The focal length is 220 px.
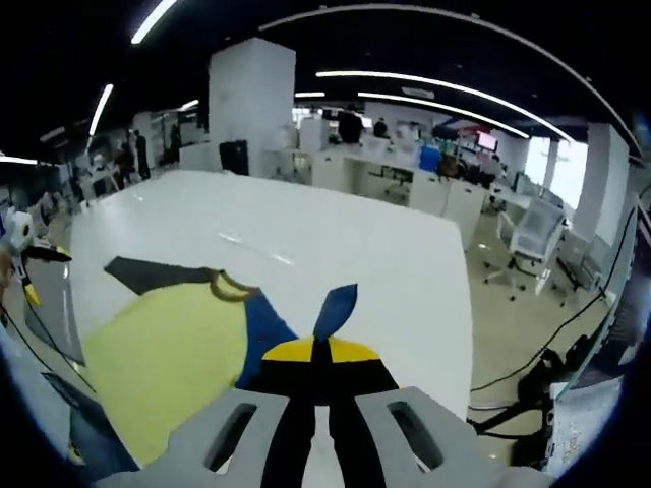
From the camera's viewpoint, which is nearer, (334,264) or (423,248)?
(334,264)

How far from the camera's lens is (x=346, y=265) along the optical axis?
1.802ft

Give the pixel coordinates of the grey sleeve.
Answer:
(153,272)

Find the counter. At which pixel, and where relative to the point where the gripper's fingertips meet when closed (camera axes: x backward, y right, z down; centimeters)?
(336, 244), offset (-51.1, 3.0, -5.6)

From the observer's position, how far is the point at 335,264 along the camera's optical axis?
554mm

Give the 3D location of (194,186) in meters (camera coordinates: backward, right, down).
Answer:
(-1.167, -0.809, -0.370)

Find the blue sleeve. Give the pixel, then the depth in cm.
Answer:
(331, 310), 13.9 cm

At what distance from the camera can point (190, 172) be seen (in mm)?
1567

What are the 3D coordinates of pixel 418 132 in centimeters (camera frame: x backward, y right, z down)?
(-498.7, 268.1, -312.0)

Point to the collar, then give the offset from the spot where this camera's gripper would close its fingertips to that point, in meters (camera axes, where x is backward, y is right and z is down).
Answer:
(232,287), offset (-0.330, -0.216, 0.042)

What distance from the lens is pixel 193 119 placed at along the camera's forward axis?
434.9 centimetres

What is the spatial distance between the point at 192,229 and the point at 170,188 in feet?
2.621

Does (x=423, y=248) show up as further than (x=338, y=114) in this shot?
No

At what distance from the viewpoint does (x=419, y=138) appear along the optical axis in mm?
5064

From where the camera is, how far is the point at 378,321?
0.394 m

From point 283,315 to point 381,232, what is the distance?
0.457m

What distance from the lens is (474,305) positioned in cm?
136.9

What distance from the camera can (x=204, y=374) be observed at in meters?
0.268

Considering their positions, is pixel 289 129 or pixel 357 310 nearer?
pixel 357 310

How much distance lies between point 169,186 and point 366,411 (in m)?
1.680

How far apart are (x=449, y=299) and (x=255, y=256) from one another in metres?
0.510
